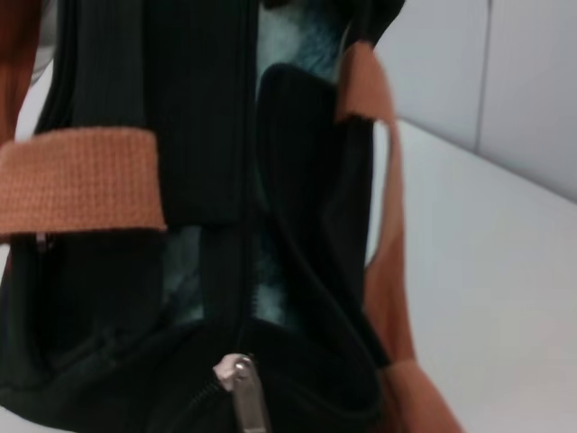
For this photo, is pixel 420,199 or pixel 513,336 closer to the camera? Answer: Pixel 513,336
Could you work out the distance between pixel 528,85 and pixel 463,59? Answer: 9.3 centimetres
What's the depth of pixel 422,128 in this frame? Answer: 73.5 centimetres
